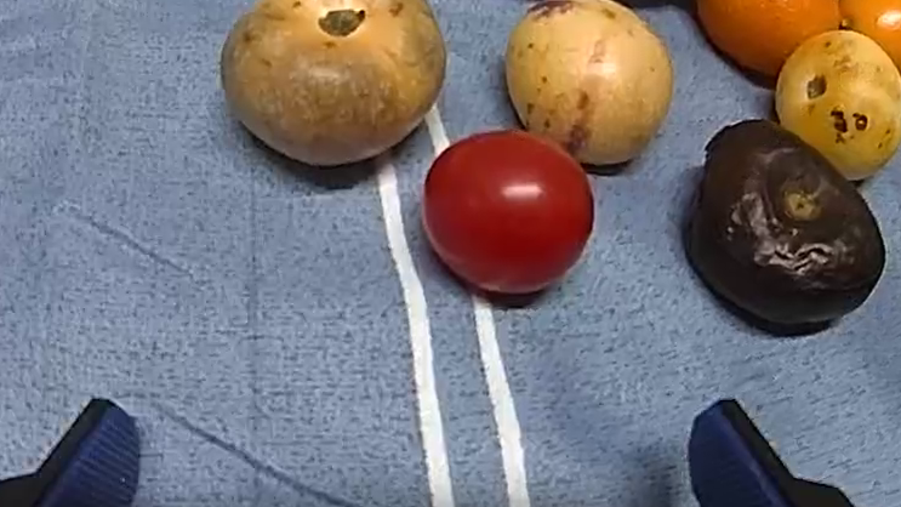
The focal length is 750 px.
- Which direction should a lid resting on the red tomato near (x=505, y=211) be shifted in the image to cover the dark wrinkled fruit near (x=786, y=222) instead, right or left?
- right
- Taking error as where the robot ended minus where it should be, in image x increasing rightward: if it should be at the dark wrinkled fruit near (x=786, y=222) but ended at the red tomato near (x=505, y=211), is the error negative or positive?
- negative
